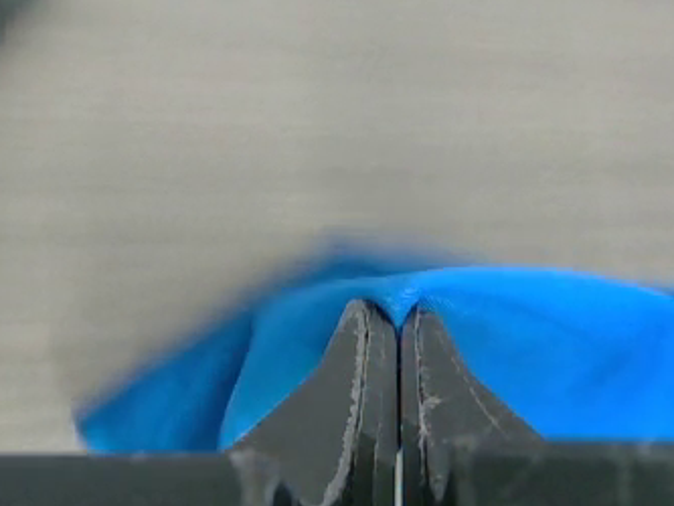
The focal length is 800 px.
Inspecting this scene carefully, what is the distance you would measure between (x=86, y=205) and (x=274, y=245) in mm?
121

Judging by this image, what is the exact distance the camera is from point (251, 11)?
1.889 feet

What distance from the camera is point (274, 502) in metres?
0.036

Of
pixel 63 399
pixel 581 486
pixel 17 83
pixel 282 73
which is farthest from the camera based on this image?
pixel 282 73

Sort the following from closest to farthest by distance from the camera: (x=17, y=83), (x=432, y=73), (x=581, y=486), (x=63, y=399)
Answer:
1. (x=581, y=486)
2. (x=63, y=399)
3. (x=17, y=83)
4. (x=432, y=73)

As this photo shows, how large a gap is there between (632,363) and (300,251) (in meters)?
0.283

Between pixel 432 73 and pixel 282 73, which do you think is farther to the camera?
pixel 432 73

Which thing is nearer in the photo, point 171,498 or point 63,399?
point 171,498

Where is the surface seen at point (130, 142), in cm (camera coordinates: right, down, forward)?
(-13.3, -7.2, 52.9)

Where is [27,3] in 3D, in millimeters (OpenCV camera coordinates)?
(-200, -162, 528)

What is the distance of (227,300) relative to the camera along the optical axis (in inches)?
20.65

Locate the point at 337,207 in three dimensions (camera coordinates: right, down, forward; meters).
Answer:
(0.001, -0.032, 0.561)

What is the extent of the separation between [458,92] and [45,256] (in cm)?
32.1

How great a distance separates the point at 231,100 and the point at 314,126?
0.061 metres

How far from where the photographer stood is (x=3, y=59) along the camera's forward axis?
516mm

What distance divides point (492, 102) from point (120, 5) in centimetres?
28.4

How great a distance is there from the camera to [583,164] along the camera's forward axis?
0.634m

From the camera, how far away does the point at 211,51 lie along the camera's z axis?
56.0 centimetres

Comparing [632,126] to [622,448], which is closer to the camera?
[622,448]

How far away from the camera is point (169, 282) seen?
0.516 metres

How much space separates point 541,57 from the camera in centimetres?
64.6

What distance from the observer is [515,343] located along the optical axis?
0.296 meters

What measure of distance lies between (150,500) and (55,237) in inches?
19.54
